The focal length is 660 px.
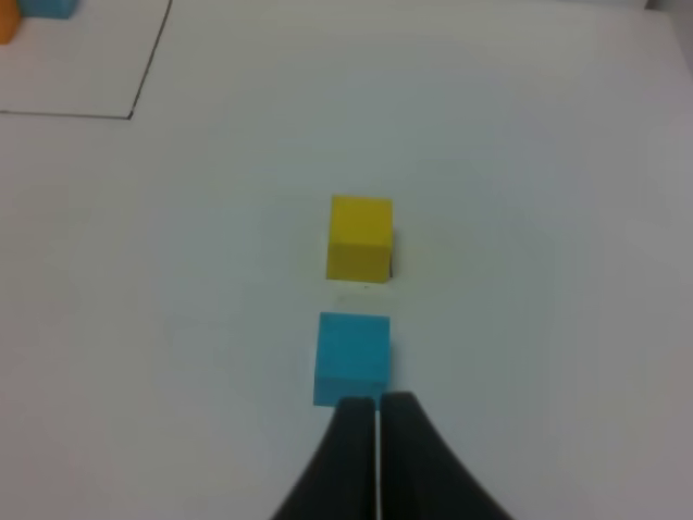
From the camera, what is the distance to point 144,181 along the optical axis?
47.7 centimetres

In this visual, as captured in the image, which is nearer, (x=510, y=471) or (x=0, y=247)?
(x=510, y=471)

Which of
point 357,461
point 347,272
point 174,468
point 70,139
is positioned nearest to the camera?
point 357,461

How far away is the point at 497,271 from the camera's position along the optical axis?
0.45 m

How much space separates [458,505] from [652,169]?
504 mm

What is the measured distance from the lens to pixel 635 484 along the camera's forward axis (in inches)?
14.34

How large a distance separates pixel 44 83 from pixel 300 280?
27.9 centimetres

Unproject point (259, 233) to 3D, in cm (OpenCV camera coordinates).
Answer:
(-6.0, -1.8, 45.5)

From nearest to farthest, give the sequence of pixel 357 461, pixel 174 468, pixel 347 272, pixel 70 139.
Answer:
pixel 357 461
pixel 174 468
pixel 347 272
pixel 70 139

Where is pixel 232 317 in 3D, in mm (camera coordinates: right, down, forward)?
(-71, 35, 412)

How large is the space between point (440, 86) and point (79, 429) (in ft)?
1.27

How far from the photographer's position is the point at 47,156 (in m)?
0.48

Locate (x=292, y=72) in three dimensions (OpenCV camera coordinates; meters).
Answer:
(-0.046, -0.159, 0.564)

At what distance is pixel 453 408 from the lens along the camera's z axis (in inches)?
15.11

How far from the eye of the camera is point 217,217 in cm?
46.1

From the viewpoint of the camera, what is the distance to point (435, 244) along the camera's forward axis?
45.9cm

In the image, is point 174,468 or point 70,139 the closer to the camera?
point 174,468

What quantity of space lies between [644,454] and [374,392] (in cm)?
15.7

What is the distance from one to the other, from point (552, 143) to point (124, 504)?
15.78 inches

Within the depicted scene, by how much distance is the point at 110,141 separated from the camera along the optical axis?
19.61 inches

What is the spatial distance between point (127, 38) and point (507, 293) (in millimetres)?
387

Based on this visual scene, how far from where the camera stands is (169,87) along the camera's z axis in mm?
541

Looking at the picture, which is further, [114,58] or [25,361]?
[114,58]
